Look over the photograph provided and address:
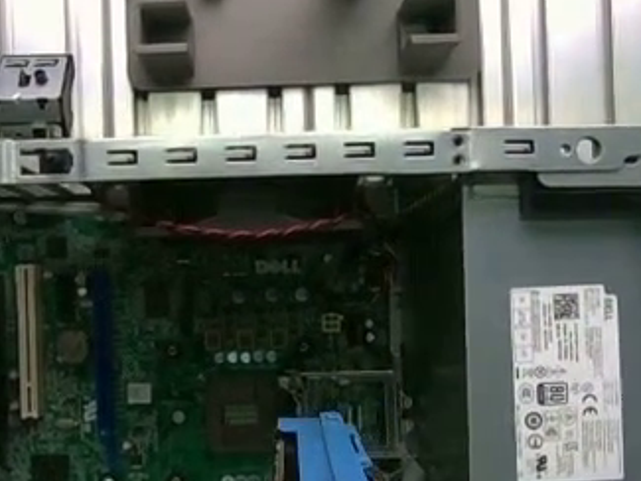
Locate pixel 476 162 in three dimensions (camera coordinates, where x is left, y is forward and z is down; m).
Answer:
(-0.058, 0.296, -0.029)

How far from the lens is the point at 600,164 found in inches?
11.79

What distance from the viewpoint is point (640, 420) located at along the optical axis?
308 millimetres

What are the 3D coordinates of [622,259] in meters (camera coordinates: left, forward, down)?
(-0.118, 0.312, 0.008)

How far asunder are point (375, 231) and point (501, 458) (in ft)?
0.552

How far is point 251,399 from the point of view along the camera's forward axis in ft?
1.434

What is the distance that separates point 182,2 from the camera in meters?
0.423

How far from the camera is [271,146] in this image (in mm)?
291

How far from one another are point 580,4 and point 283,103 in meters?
0.187

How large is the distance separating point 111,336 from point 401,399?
165 millimetres

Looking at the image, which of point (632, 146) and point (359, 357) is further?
point (359, 357)

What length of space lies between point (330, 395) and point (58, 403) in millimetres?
154

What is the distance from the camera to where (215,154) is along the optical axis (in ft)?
0.950

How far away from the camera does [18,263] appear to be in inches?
17.02

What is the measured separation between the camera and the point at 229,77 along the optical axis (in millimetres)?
458

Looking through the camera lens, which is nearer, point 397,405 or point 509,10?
point 397,405

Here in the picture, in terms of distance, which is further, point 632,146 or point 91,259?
point 91,259

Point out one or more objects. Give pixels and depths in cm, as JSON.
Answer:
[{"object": "motherboard", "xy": [184, 383], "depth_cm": 43.6}, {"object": "grey power-supply box", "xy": [567, 383], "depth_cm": 30.8}]
